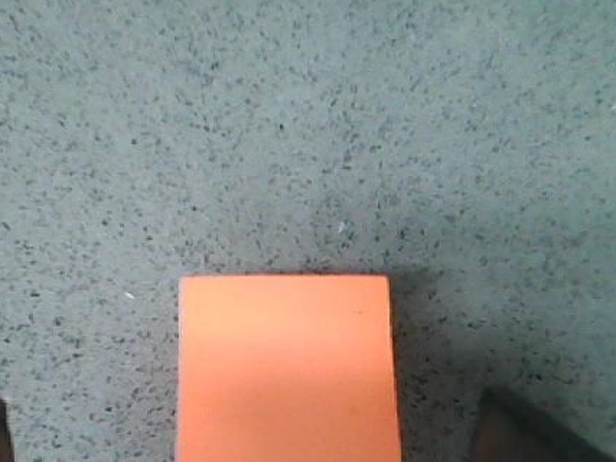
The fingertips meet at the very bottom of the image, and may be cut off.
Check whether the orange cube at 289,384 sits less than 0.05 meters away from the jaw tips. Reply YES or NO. NO
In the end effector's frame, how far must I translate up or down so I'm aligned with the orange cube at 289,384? 0.033 meters down
